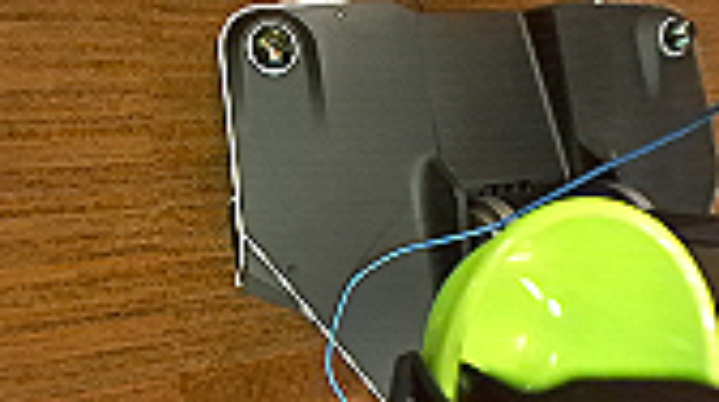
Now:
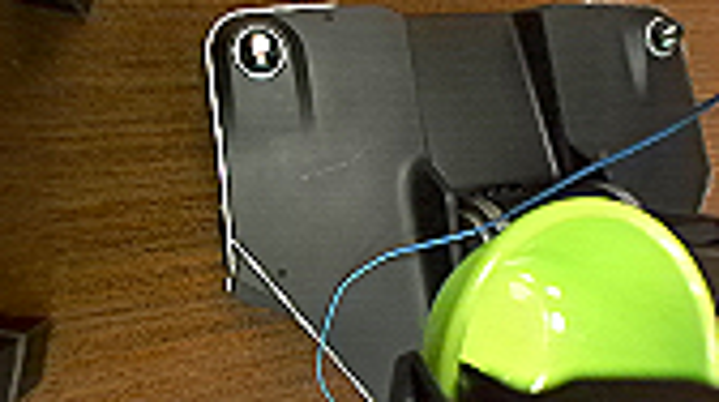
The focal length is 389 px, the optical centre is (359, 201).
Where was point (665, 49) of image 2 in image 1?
[678, 49]
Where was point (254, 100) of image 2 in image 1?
[267, 96]
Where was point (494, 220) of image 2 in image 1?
[504, 219]
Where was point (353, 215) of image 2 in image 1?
[364, 212]
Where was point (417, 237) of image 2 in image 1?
[428, 233]
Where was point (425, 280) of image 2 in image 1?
[434, 276]
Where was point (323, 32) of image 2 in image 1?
[335, 28]
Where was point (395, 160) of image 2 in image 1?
[407, 158]
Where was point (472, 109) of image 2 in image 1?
[483, 107]
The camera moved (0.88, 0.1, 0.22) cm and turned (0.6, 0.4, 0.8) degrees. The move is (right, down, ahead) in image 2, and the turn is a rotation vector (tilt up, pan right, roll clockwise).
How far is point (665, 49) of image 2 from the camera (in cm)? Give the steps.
In image 1: (678, 49)
Lens distortion: small
Without the rotation = (678, 49) rotated by (-0.6, -0.4, -0.8) degrees = (670, 50)
Parallax in x = 670 - 665 = 5 px, too small to triangulate
Depth by eye ≈ 53.4 cm
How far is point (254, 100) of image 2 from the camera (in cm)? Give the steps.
In image 1: (267, 96)
Lens distortion: small
Without the rotation = (267, 96) rotated by (-0.6, -0.4, -0.8) degrees = (263, 101)
Parallax in x = 263 - 254 = 9 px, too small to triangulate
Depth by eye ≈ 41.5 cm
